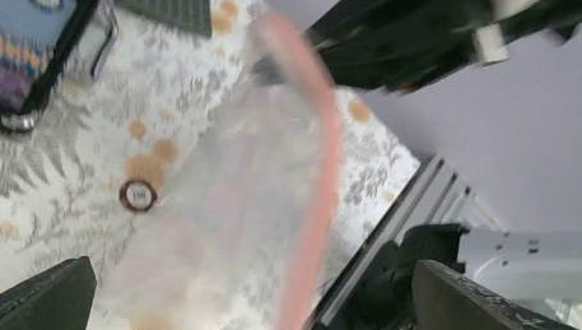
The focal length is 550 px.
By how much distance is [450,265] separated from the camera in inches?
20.65

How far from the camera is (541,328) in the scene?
9.7 centimetres

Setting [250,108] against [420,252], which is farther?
[420,252]

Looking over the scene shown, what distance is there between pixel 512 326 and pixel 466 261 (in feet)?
1.468

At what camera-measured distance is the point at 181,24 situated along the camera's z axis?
70.9 centimetres

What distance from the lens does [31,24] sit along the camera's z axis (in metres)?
0.568

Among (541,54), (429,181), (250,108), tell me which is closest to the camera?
(250,108)

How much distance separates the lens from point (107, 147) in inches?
22.58

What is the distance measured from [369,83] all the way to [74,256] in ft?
1.060

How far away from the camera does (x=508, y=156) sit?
2.679 ft

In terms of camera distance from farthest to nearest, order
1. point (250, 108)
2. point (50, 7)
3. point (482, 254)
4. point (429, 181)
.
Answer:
point (429, 181)
point (50, 7)
point (482, 254)
point (250, 108)

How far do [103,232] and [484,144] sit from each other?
567mm

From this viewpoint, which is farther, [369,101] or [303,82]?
[369,101]

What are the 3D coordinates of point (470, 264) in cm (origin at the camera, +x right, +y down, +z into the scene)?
(16.8, 9.4, 51.7)

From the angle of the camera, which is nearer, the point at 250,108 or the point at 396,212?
the point at 250,108

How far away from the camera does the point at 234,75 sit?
72.9cm

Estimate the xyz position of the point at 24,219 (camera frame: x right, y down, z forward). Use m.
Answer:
(-0.246, 0.050, 0.488)

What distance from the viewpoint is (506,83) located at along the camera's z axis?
768 mm

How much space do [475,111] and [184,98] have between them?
1.379ft

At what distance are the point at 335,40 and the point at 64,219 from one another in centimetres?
33.4

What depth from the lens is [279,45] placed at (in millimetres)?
299

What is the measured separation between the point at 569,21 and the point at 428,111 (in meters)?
0.532

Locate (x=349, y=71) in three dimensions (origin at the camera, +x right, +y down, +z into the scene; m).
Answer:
(0.034, -0.054, 0.330)
